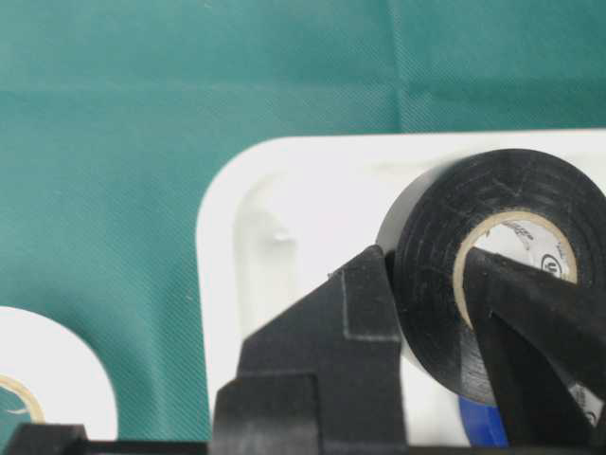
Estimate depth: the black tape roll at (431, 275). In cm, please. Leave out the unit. 15.0
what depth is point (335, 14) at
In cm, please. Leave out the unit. 25.0
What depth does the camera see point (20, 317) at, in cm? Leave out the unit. 18.5
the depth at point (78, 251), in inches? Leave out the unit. 8.3
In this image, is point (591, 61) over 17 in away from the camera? No.
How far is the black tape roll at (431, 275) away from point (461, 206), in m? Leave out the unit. 0.018
